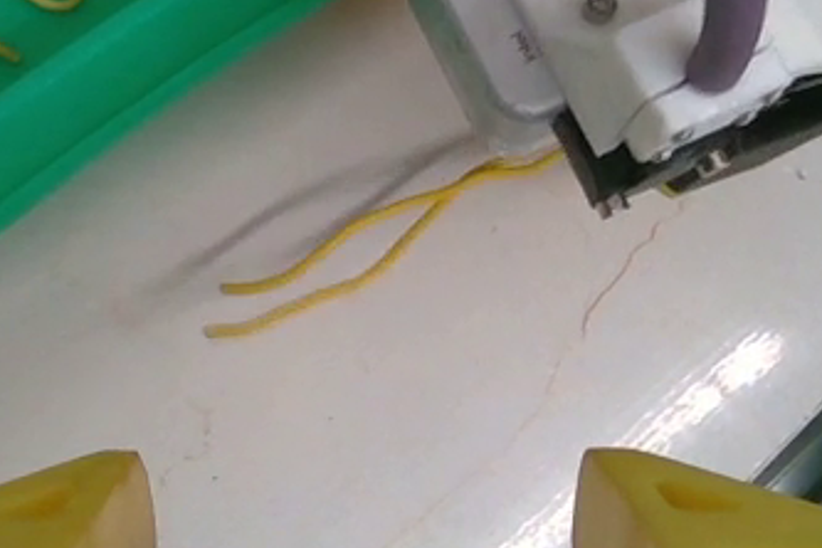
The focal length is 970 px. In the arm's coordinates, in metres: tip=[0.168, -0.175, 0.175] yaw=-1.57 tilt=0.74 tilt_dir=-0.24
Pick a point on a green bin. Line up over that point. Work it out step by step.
Green bin: at (119, 107)
Where the gripper would land: (231, 444)
Offset right in the image ≈ -0.030 m
Offset up in the image ≈ 0.075 m
Image right, in the arm's axes = (cos(yaw), sin(yaw)) = (cos(-1.57), sin(-1.57)) = (0.001, -1.000)
Image up, in the arm's axes = (-sin(yaw), cos(yaw)) = (1.000, 0.001)
Move = offset right × image right + offset up × image up = -0.030 × (0.001, -1.000) + 0.075 × (1.000, 0.001) = (0.075, 0.030) m
New position = tip + move = (0.168, -0.175) + (0.075, 0.030) = (0.243, -0.145) m
Length of the move = √(0.075² + 0.030²) = 0.081 m
Lined up to begin with (within 0.02 m)? 0.081 ≥ 0.02, so no
